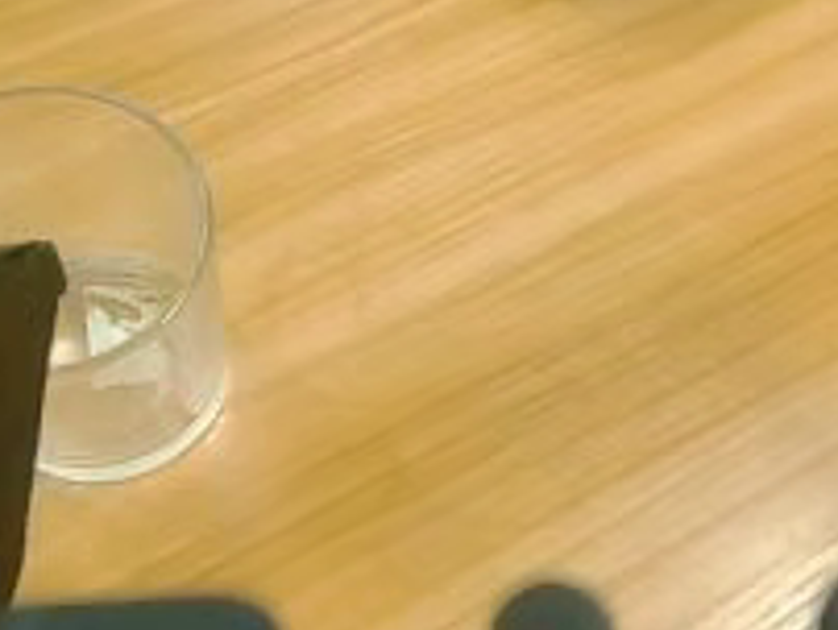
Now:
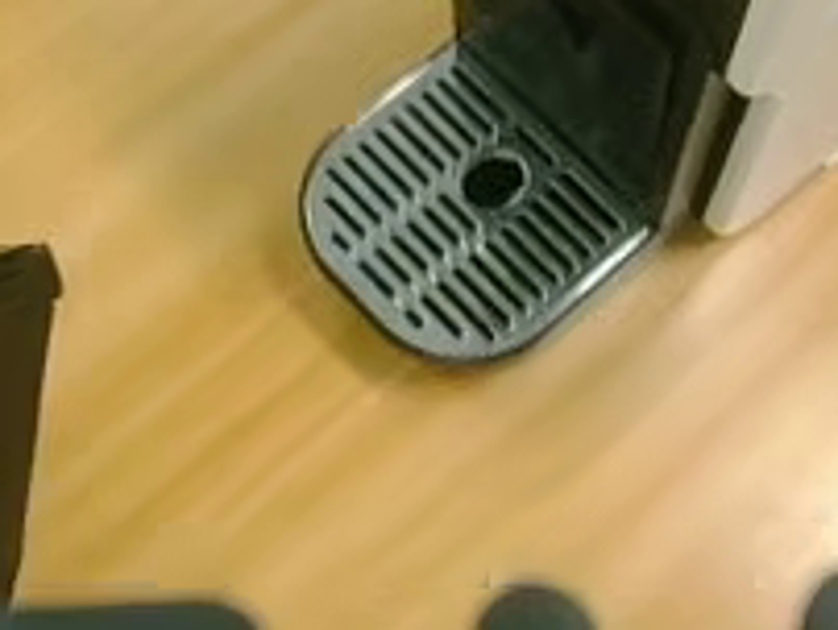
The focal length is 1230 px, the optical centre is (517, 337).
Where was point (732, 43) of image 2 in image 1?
out of view
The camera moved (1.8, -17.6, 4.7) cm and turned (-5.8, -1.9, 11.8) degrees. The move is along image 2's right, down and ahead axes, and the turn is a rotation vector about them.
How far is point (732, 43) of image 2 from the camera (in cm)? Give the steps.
Same point in image 1: out of view, so can't triangulate
Estimated depth ≈ 24.7 cm
